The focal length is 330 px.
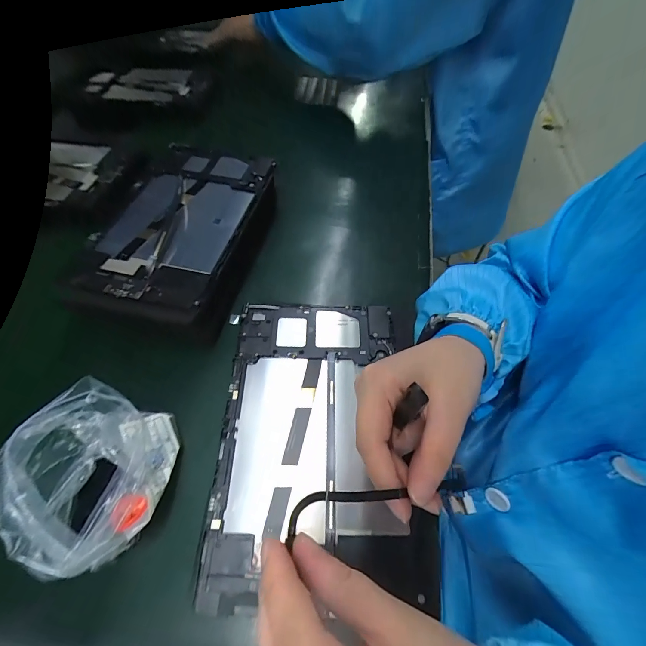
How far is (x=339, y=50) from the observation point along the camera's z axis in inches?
19.93

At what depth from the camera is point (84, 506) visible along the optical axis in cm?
26.4

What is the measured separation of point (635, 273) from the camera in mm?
203

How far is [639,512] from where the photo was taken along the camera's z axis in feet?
0.62

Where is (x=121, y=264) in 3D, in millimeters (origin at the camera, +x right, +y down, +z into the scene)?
(-200, -58, 331)

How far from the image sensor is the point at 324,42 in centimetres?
50.3

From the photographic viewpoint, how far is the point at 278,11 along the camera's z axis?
1.774ft

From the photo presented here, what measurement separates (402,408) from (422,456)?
2.6 centimetres

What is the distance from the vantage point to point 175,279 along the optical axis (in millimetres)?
320

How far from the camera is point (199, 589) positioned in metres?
0.22

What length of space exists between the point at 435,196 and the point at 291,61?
0.38 metres

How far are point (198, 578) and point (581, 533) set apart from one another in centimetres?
25.3

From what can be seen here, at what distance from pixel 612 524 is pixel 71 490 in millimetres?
371

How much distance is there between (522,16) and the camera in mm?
521

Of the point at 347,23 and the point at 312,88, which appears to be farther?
the point at 312,88

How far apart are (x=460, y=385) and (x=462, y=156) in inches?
25.16

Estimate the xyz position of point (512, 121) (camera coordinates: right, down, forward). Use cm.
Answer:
(36.3, -38.6, 63.9)

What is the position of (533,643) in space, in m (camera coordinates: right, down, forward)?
(0.101, 0.154, 0.160)

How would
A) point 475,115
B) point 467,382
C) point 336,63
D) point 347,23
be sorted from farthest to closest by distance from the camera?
point 475,115 → point 336,63 → point 347,23 → point 467,382

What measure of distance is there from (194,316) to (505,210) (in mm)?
820

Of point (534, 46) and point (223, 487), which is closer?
point (223, 487)

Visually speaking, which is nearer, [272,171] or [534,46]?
[272,171]

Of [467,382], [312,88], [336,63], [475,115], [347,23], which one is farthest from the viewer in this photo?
[312,88]
